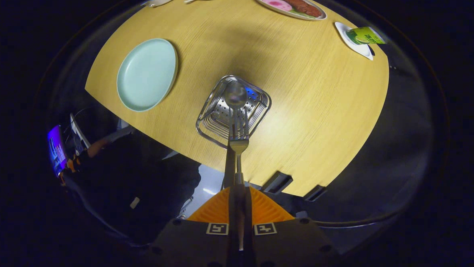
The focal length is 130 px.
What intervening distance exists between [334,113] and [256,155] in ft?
0.716

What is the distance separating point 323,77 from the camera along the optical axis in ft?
0.700

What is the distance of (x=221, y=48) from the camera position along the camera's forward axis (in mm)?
212

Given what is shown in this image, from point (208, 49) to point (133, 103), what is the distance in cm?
24.5

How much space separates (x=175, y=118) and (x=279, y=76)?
24.5cm

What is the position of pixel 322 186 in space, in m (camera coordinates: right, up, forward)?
(0.272, -0.192, 0.320)

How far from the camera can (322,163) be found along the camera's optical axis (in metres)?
0.289

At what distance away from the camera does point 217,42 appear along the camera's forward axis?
0.679 feet

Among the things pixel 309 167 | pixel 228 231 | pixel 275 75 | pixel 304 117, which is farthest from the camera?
pixel 309 167

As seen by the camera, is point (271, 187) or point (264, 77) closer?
point (264, 77)

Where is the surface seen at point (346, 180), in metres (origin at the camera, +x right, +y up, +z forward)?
(0.381, -0.186, 0.309)

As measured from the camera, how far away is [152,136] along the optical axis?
0.309 meters

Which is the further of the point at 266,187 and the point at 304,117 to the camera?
the point at 266,187

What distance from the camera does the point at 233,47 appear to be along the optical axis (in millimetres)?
211

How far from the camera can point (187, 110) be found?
269 millimetres

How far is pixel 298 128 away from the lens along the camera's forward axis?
0.262 metres

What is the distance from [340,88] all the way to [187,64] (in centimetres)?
34.8
